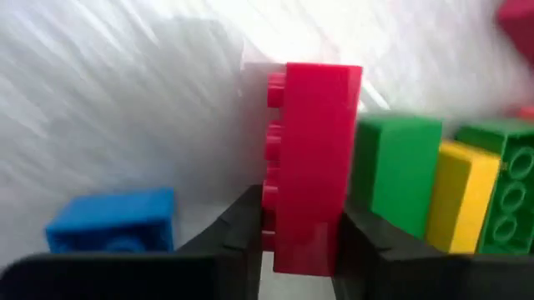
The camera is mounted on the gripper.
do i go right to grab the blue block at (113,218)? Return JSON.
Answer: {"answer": false}
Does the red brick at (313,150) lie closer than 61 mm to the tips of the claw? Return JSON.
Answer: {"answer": true}
